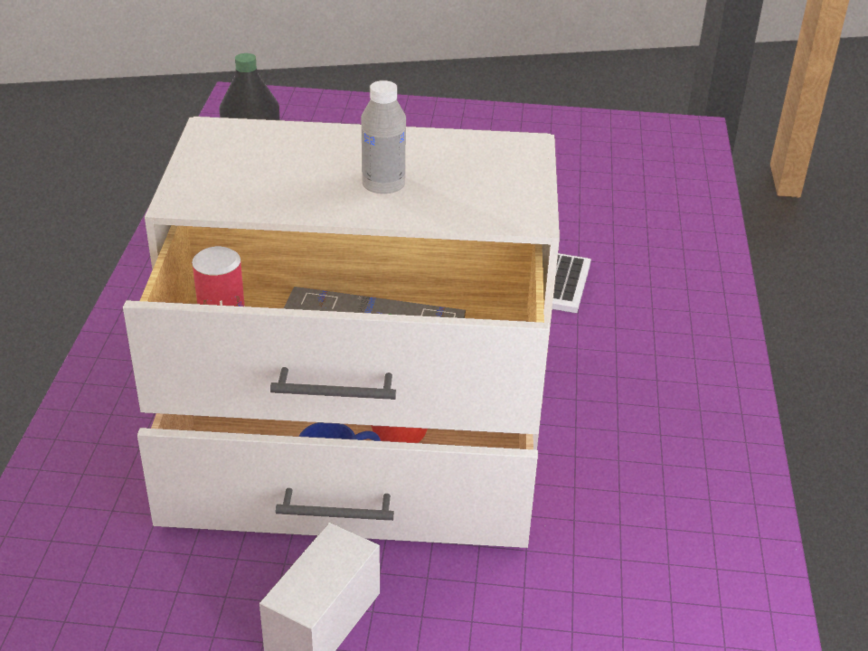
| range to the bottle seen at (383, 140) | 136 cm. |
| the box seen at (322, 593) camera distance | 125 cm. |
| the box seen at (322, 593) to the bottle seen at (383, 140) dist | 51 cm. |
| the surface at (497, 284) depth | 149 cm. |
| the surface at (321, 589) range from camera | 125 cm. |
| more remote of the surface at (16, 221) and the surface at (485, 395) | The surface at (16, 221). |
